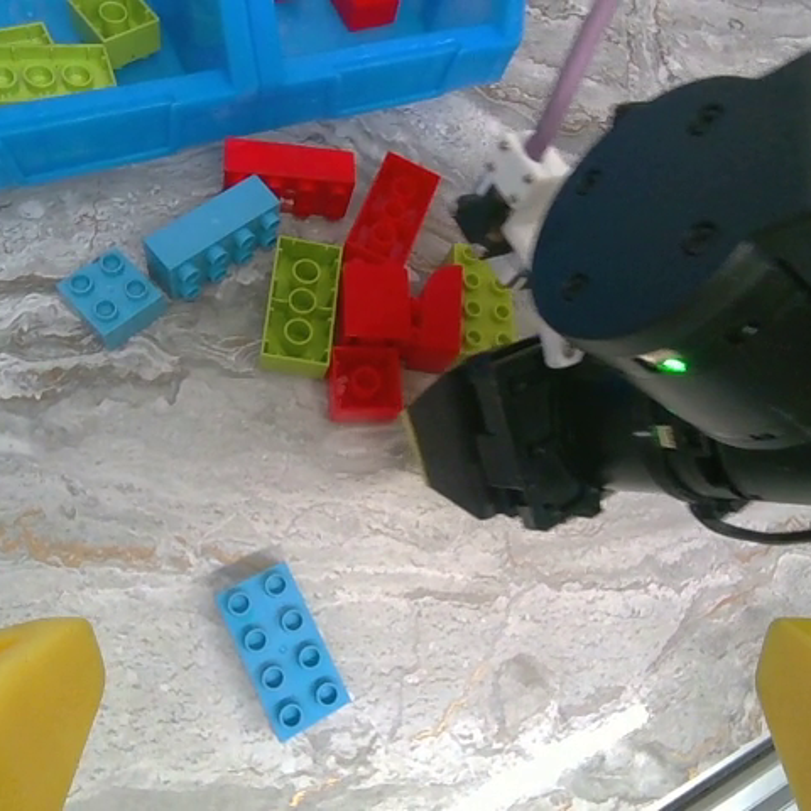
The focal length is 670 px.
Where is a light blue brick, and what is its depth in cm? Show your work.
Position in the image: (281, 651)
Edge pixels: (246, 578), (316, 722)
Apparent size = √((316 − 246)² + (722 − 578)²) = 160 px
Real size ≈ 6.4 cm
Distance from the camera = focal length × real size ÷ apparent size = 670 × 6.4 ÷ 160 = 26.8 cm
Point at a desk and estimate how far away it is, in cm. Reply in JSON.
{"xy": [580, 676], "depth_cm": 31.9}
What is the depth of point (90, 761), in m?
0.254
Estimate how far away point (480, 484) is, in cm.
25.5
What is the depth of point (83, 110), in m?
0.276
